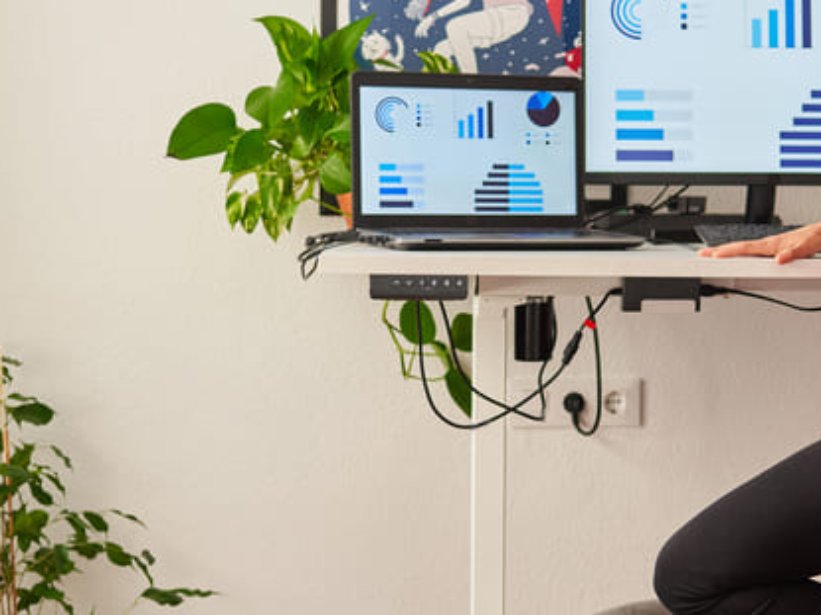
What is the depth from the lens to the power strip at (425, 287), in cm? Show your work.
Opposite edges: (369, 287), (470, 289)
Physical size across the view ≈ 12.3 cm
Size in the image = sqrt((470 - 369)^2 + (289 - 287)^2) = 101 px
Focal length ≈ 1640 px
Distance = focal length * physical size / size in the image = 1640 * 12.3 / 101 = 199.7 cm
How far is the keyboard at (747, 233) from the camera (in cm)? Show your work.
Opposite edges: (697, 237), (800, 227)
Physical size across the view ≈ 14.8 cm
Size in the image = sqrt((800 - 697)^2 + (237 - 227)^2) = 103 px
Distance = focal length * physical size / size in the image = 1640 * 14.8 / 103 = 235.7 cm
